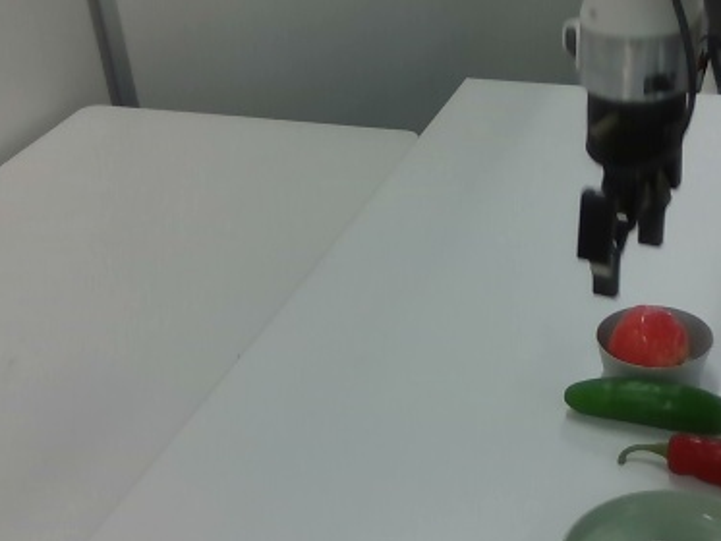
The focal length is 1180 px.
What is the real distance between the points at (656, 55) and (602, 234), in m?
0.140
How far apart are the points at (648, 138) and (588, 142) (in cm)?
5.2
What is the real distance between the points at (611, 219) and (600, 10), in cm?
15.5
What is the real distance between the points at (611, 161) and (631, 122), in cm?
3.6
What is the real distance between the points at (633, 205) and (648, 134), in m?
0.063
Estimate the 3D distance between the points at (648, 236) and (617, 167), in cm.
13.3
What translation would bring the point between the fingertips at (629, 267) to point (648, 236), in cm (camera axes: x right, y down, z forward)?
2.1, -3.0, 2.4
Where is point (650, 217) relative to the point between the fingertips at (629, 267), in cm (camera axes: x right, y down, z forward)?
2.1, -4.5, 1.2
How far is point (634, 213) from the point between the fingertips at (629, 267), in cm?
8.1
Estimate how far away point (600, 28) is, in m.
0.847
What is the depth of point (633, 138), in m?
0.892
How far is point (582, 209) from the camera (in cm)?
91.1
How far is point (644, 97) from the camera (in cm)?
86.5
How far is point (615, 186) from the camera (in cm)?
91.5
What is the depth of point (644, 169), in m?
0.940
